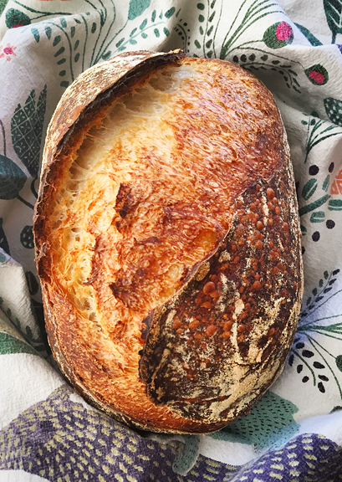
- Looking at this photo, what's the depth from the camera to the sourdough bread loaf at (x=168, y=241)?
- 40.4 cm
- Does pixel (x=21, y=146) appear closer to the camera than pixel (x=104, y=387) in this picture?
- No
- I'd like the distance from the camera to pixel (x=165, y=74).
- 45.0 cm
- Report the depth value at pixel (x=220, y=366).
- 41.3 cm
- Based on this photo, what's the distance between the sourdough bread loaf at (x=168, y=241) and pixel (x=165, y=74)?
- 12.5 cm
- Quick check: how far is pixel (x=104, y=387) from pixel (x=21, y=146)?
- 20.1 cm
